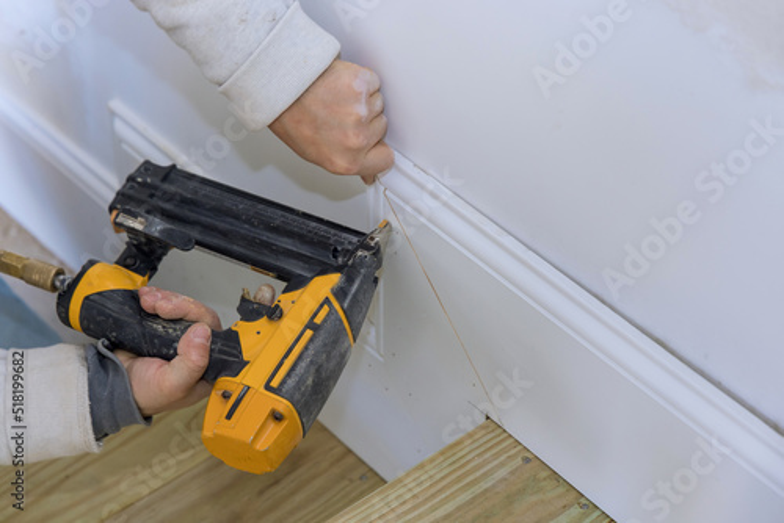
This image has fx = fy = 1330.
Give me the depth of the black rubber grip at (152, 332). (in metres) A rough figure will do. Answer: About 1.12 metres
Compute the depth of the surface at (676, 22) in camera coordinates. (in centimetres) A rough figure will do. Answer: About 89 centimetres
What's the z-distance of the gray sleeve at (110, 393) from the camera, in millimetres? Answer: About 1109 millimetres
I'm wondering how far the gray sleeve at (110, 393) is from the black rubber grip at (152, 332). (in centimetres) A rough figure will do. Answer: About 6 centimetres
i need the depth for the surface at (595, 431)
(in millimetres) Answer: About 1083 millimetres
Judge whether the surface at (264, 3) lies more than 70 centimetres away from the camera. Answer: Yes
